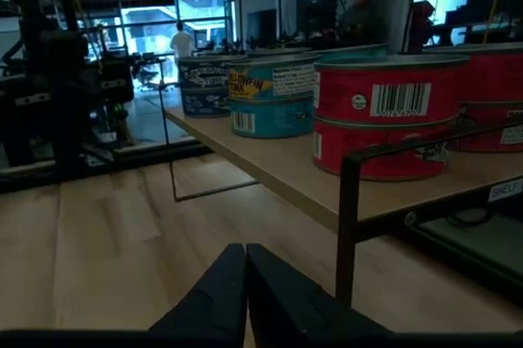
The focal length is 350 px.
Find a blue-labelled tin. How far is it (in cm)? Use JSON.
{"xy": [265, 77], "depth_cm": 29.5}
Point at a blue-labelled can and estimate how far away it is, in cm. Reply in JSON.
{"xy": [202, 70], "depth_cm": 41.4}
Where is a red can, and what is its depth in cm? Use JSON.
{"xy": [394, 90], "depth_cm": 18.3}
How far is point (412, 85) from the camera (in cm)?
18.1
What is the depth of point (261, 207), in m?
0.524
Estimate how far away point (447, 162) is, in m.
0.225
